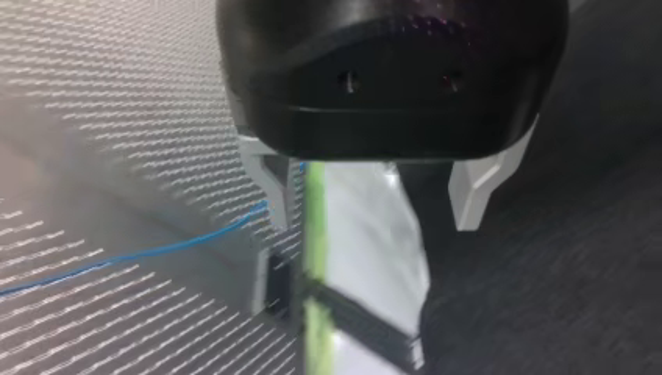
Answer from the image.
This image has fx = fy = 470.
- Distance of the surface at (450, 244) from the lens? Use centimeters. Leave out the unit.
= 104.8
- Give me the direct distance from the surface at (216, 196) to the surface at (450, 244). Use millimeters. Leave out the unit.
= 586
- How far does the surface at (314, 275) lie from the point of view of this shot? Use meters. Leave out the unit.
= 0.741
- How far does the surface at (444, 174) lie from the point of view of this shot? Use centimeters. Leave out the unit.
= 117.2
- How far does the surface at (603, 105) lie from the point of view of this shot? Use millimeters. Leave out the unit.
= 993
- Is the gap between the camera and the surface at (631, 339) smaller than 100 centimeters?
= yes
